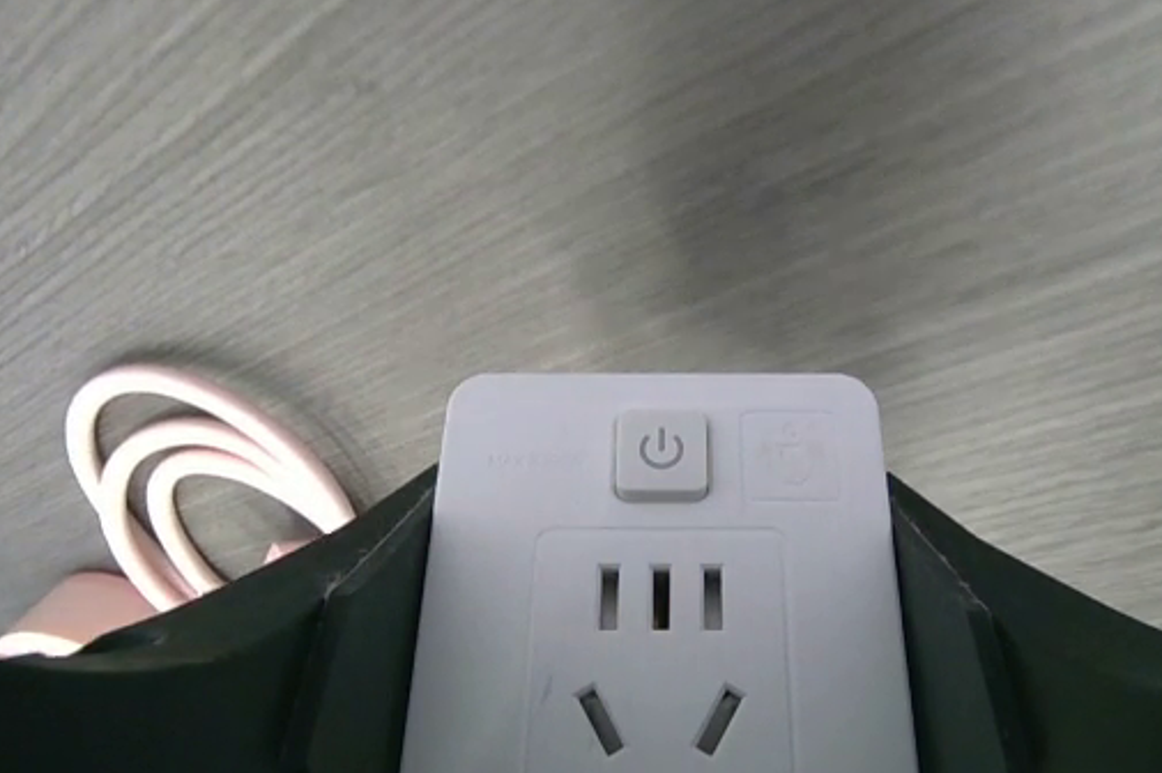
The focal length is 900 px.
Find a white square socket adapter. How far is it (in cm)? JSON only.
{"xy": [663, 654], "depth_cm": 10.7}
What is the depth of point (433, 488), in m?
0.122
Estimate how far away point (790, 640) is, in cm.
10.8
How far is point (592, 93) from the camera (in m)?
0.168
